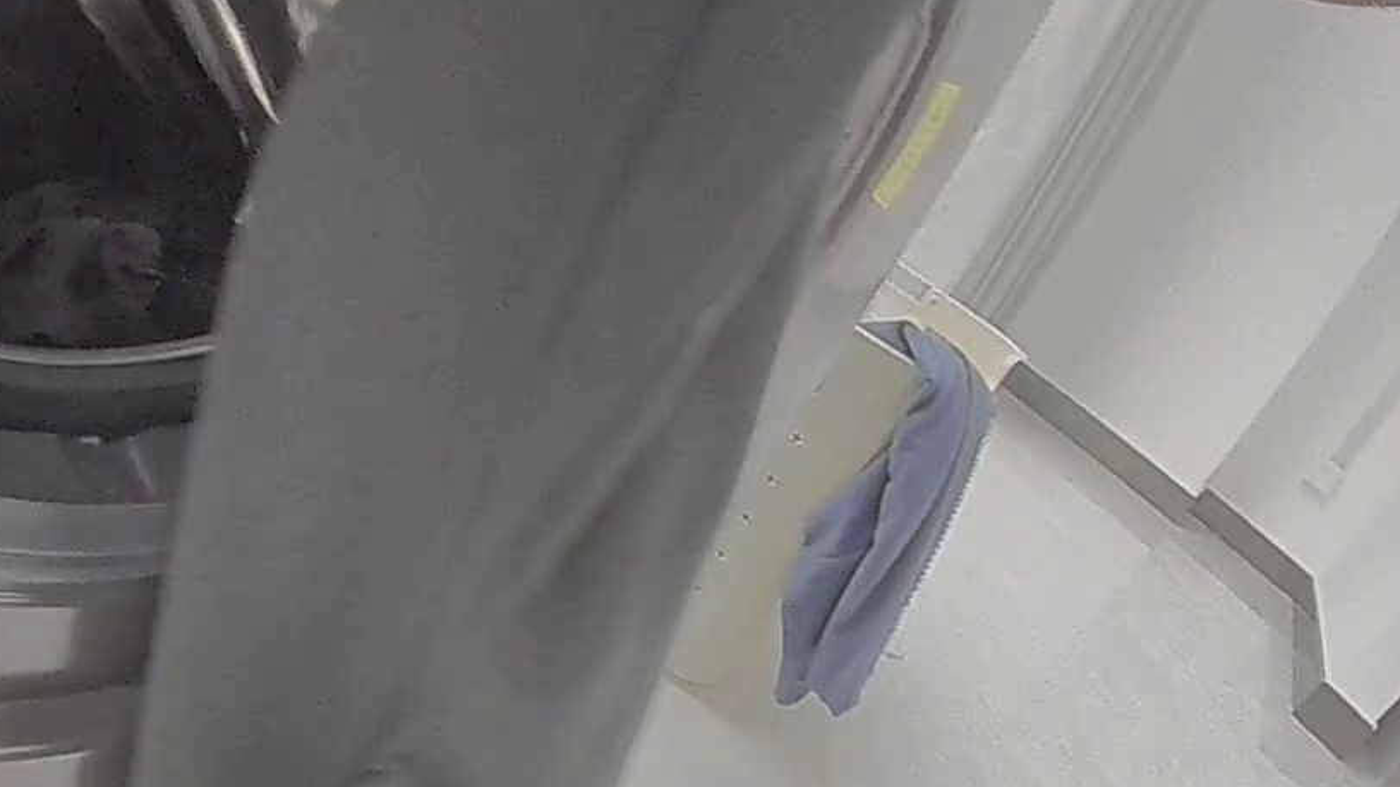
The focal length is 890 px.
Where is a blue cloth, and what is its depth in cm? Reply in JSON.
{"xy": [872, 544], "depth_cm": 60.7}
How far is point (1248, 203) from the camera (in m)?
1.799
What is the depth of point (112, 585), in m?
0.230
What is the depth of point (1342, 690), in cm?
128.8
